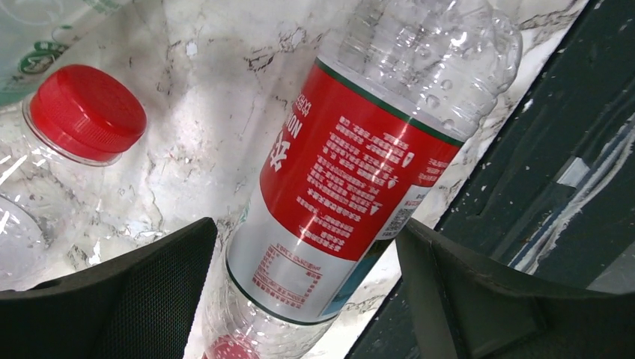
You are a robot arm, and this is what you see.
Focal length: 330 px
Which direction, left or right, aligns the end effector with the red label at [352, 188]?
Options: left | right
right
